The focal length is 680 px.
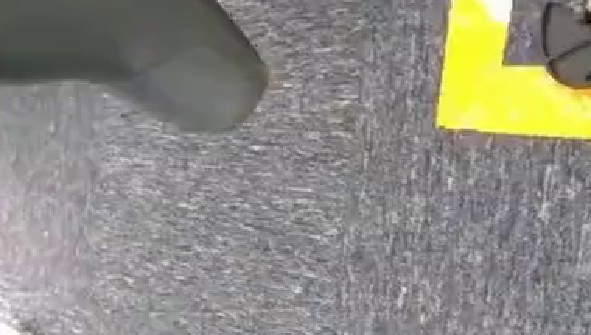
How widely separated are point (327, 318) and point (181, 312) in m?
0.24

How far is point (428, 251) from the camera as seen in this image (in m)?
0.64

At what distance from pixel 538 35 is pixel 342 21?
209 millimetres

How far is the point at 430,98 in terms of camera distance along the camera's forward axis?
2.122ft

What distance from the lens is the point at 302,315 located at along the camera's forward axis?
28.89 inches

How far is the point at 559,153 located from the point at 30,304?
3.022 ft

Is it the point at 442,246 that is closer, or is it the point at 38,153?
the point at 442,246

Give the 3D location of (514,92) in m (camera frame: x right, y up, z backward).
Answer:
(0.186, 0.062, -0.595)

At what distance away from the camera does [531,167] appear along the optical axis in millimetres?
579

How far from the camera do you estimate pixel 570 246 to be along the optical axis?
55.1cm

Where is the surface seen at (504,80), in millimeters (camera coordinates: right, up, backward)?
(180, 73, -601)

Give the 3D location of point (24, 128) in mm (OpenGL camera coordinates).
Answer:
(-471, 66, -1165)

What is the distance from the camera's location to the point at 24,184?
1.16m

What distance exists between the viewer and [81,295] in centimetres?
102.9

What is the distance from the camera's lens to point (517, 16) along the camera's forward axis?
59.7 cm

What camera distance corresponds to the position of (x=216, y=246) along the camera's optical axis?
831 millimetres

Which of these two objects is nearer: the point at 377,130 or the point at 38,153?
the point at 377,130

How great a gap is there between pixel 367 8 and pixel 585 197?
0.935 ft

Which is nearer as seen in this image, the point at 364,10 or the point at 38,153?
the point at 364,10

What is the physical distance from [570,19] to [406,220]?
0.731 ft

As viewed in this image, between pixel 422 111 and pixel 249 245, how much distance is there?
266 mm
